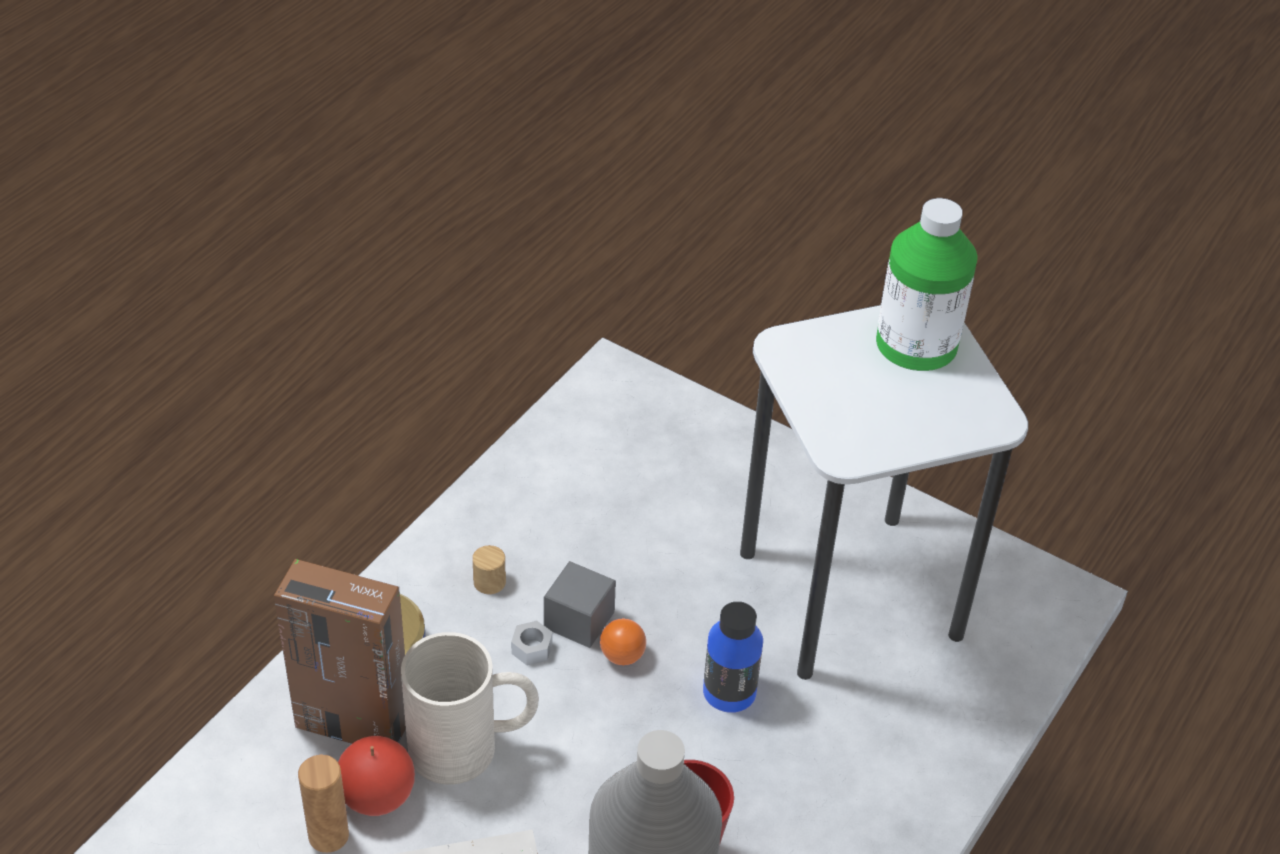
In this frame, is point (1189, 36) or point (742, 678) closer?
point (742, 678)

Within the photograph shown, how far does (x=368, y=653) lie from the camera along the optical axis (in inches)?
56.97

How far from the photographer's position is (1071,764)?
231.6cm

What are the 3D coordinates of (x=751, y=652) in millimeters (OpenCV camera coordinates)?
(91, 185, 1533)

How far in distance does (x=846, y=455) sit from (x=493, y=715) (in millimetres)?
357

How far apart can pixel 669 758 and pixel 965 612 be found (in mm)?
514

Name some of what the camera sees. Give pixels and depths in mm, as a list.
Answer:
- cylinder [489, 569]: 1638 mm
- box [342, 652]: 1457 mm

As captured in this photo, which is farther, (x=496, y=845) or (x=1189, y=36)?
(x=1189, y=36)

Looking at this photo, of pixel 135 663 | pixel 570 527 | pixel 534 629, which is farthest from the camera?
pixel 135 663

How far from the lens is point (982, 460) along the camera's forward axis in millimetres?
2678

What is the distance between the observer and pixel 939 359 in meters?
1.496

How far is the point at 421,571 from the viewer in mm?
1678

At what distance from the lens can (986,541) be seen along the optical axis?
1550mm

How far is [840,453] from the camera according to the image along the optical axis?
1.433 meters

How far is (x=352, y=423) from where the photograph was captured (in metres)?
2.683

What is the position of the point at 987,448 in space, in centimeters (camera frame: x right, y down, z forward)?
(26.8, 1.7, 144.4)

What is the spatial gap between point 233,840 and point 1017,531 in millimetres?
1403

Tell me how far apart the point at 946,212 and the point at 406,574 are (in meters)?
0.588
